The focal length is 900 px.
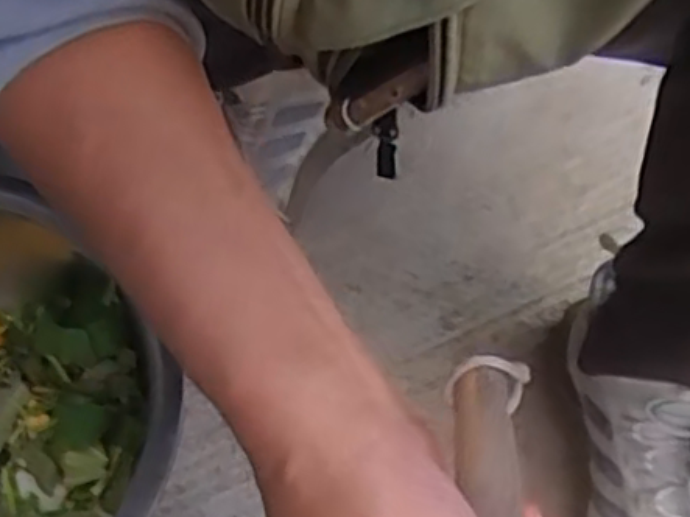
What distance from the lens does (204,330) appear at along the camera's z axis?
0.825 feet

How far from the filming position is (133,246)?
0.265 m

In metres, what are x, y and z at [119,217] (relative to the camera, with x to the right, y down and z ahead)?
(-0.070, -0.013, 0.272)

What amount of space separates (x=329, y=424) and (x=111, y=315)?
0.321 metres

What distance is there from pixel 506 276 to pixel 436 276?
0.177 ft

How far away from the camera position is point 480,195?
0.743 m

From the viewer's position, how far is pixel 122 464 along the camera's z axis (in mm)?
507

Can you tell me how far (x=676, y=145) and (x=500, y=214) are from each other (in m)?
0.373

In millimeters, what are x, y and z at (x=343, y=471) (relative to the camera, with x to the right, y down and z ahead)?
(-1, 54, 231)

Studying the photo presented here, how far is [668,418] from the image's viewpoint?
519 mm

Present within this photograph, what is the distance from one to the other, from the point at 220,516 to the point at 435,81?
1.235 ft

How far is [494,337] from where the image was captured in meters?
0.678

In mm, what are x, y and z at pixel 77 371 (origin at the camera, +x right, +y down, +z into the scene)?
(-161, 68, 524)

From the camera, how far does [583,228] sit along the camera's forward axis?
754mm

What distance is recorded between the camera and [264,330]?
0.251 metres

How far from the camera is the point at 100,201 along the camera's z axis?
10.86 inches
